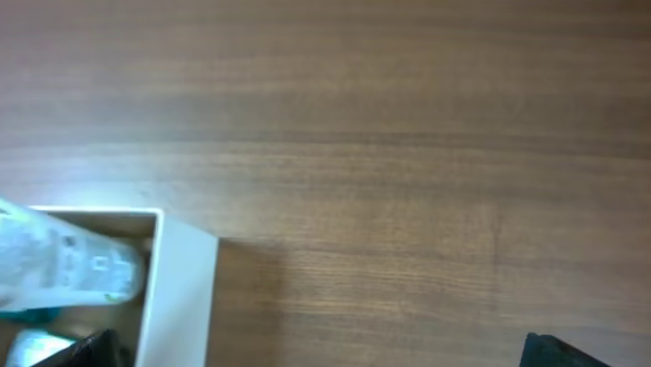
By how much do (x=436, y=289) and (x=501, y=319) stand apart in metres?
0.054

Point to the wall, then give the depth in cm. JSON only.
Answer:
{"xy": [175, 321], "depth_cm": 28.7}

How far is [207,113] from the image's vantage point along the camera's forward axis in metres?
0.417

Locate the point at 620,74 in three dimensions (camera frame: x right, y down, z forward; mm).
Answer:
(268, -99, 375)

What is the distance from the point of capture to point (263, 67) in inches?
16.76

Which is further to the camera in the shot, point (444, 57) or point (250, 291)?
point (444, 57)

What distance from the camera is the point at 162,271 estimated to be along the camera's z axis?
27.2cm

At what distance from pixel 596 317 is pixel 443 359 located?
0.403ft

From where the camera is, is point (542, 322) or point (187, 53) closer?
point (542, 322)

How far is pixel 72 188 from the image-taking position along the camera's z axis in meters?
0.410

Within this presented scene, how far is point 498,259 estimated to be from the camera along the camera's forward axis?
1.107ft

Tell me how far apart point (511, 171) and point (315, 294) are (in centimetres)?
19.8

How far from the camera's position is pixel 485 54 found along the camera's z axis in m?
0.398

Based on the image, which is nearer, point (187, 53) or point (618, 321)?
point (618, 321)

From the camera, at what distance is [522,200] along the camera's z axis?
35.0 cm

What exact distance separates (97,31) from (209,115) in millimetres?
178

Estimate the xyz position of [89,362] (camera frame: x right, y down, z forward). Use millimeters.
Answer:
(-46, 35, 81)

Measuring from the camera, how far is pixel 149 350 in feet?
0.836
